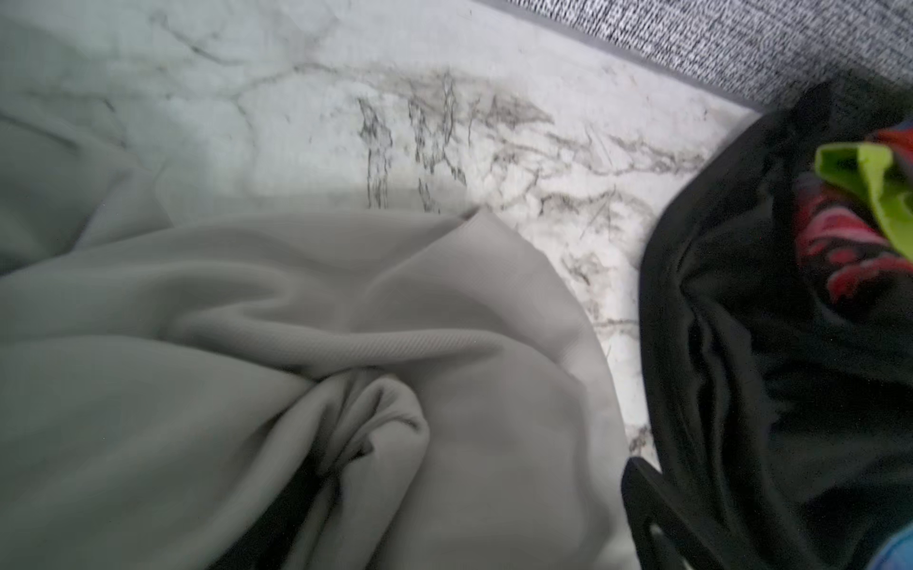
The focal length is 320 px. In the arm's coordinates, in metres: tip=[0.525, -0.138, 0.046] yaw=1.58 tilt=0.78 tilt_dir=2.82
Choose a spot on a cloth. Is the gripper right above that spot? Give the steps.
Cloth: at (293, 390)
Going straight down, the gripper lands at: (438, 452)
Offset right in the image: about -0.053 m
Offset up in the image: about 0.022 m
Image right, in the arm's axes = (cos(yaw), sin(yaw)) = (cos(1.58), sin(1.58)) = (-0.009, 1.000)
Image up, in the arm's axes = (-sin(yaw), cos(yaw)) = (-1.000, -0.009)
Move = offset right * image right + offset up * image up = -0.053 * (-0.009, 1.000) + 0.022 * (-1.000, -0.009) = (-0.022, -0.053) m
New position = tip + move = (0.525, -0.138) + (-0.022, -0.053) = (0.503, -0.191) m
Distance to move = sqrt((-0.022)^2 + (-0.053)^2) = 0.057 m
Lined up (within 0.02 m)? 0.057 >= 0.02, so no
